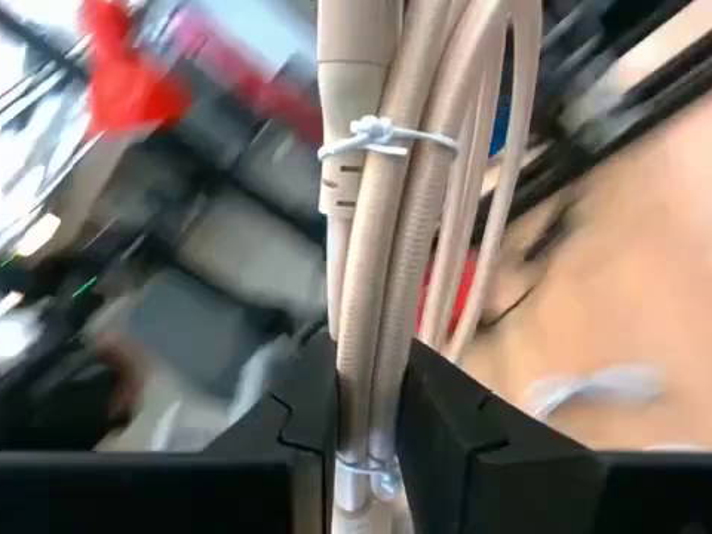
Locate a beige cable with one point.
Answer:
[377,223]

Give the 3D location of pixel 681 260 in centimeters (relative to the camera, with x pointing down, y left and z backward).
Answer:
(-0.7, -33.3, -52.3)

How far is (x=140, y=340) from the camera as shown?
1.636m

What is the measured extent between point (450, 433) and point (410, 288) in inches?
0.99

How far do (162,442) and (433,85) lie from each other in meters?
1.798

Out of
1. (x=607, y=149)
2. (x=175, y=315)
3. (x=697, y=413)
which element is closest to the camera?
(x=697, y=413)

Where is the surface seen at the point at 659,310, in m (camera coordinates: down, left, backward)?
(0.044, -0.303, -0.508)

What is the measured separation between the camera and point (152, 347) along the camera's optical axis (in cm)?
164.6

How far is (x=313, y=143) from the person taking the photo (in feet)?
1.901

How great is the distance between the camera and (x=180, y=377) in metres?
1.693

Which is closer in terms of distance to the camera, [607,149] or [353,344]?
[353,344]

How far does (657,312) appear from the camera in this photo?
0.509 meters

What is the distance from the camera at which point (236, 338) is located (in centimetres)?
163.2

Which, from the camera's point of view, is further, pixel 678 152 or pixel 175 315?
pixel 175 315

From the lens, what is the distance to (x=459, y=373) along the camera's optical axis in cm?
8.4

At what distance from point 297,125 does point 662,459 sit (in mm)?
566

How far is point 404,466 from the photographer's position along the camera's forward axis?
0.291ft

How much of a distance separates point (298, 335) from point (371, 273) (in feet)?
3.078
